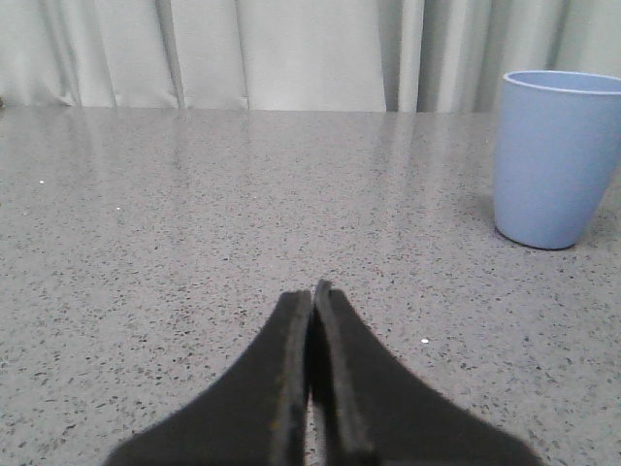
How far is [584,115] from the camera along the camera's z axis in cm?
26.3

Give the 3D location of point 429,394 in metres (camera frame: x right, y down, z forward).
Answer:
(0.018, 0.027, 0.072)

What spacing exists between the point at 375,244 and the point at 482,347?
108 millimetres

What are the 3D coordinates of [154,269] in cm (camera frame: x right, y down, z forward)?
(-9.4, 3.5, 28.6)

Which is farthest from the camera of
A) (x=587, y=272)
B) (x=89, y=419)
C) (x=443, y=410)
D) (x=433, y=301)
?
(x=587, y=272)

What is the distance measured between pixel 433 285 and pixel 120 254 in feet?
0.631

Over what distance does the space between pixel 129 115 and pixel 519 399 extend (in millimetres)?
577

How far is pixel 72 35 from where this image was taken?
2.070 feet

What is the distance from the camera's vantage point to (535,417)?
0.627 ft

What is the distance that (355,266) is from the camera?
0.958 ft

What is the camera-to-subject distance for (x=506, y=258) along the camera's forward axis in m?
0.305

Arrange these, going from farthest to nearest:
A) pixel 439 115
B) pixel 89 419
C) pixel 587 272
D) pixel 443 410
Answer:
pixel 439 115, pixel 587 272, pixel 89 419, pixel 443 410

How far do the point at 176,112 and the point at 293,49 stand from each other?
0.588 ft

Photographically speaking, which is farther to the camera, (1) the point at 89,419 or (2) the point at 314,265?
(2) the point at 314,265

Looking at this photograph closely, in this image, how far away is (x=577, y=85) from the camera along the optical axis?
0.320m

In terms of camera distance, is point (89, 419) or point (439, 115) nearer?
point (89, 419)

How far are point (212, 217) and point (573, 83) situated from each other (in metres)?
0.267

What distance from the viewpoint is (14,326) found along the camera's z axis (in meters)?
0.237

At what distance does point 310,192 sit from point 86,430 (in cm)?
25.5

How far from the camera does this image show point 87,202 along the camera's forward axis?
37.4 cm

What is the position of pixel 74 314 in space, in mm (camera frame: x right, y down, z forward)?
(-122, 53, 246)

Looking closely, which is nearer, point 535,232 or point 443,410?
point 443,410

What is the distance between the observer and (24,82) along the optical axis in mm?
650
